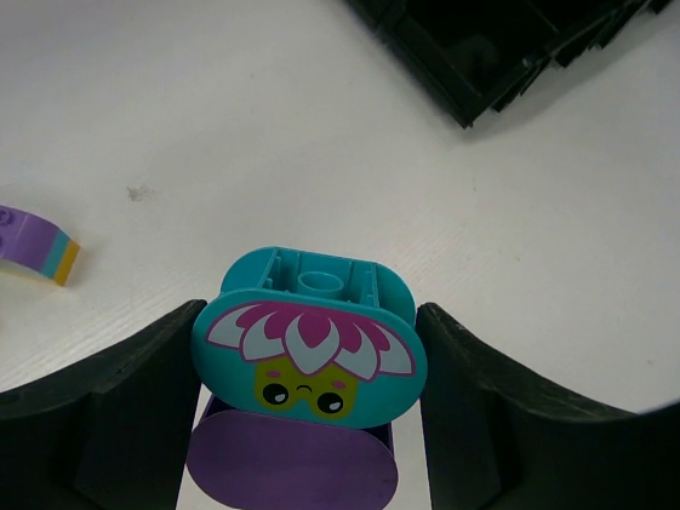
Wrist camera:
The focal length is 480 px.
Prompt: How far does pixel x=232, y=459 sit from pixel x=136, y=416 in cm? A rough figure will do.
Response: 4 centimeters.

Prompt: Tell me which of pixel x=232, y=459 and pixel x=409, y=239 is more distant from the lens.
Response: Pixel x=409, y=239.

Prompt: Which sits closer to the camera, pixel x=337, y=399 or pixel x=661, y=202, in this frame?
Response: Pixel x=337, y=399.

Prompt: Relative to the camera, is pixel x=388, y=373 farther off than pixel x=424, y=466? (yes/no)
Response: No.

